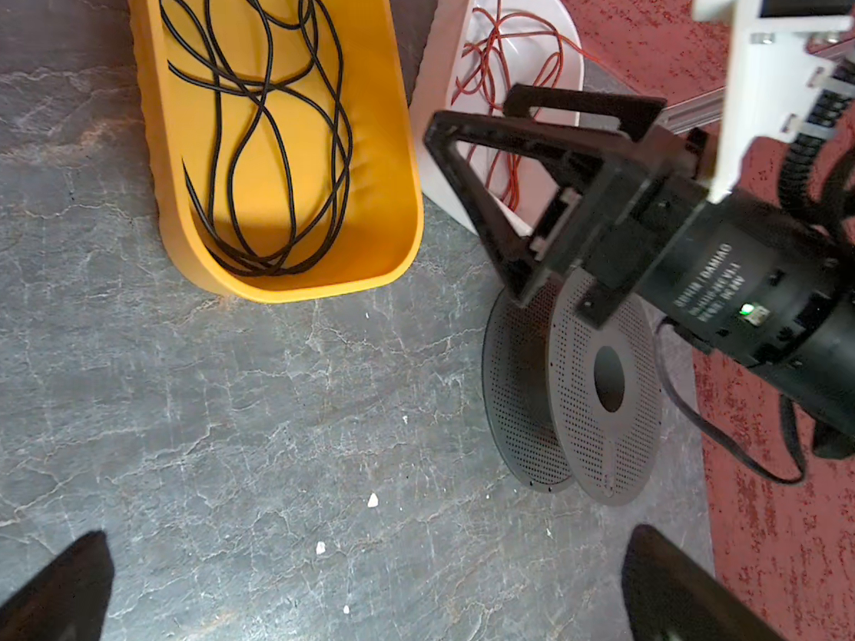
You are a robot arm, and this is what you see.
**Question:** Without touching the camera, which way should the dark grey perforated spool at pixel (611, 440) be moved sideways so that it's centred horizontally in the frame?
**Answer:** left

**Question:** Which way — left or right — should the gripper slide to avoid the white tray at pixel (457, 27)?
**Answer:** left

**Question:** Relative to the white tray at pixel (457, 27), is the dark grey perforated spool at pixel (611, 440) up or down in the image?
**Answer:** down

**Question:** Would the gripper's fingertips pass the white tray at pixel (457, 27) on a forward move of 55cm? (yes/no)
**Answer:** yes

